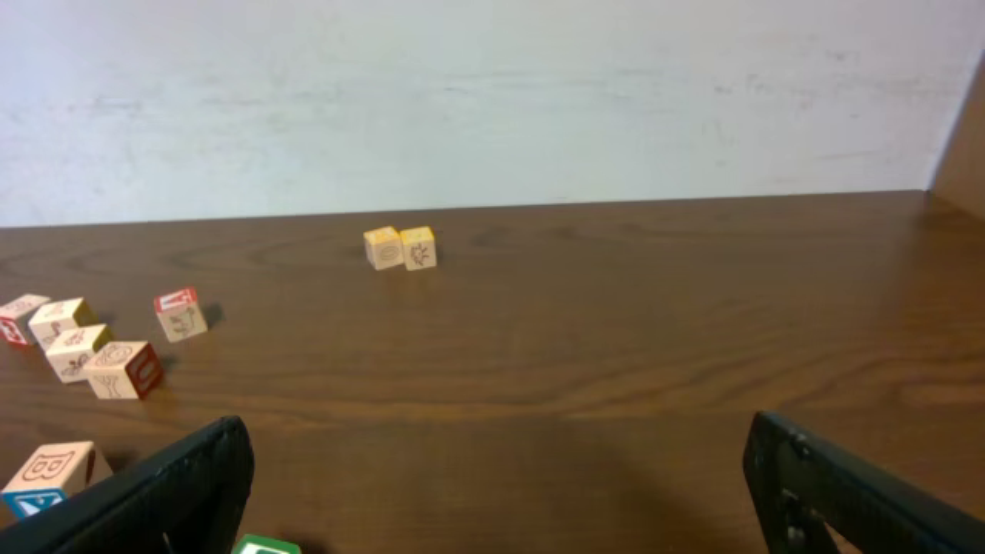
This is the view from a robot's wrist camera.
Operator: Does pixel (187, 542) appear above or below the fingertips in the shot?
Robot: In the shot, pixel (187, 542) is below the fingertips.
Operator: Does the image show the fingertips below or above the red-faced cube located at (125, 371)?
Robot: In the image, the fingertips are below the red-faced cube located at (125, 371).
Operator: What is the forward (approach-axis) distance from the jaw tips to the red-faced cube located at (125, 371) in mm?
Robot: Ignoring sideways offset, the red-faced cube located at (125, 371) is ahead of the fingertips along the gripper's pointing direction by 206 millimeters.
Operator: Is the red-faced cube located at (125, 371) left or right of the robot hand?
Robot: The red-faced cube located at (125, 371) lies to the gripper's left.
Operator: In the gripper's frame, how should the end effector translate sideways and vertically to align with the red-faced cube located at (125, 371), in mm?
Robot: The alignment correction needed for the red-faced cube located at (125, 371) in the end effector's frame is 249 millimeters left and 129 millimeters down.
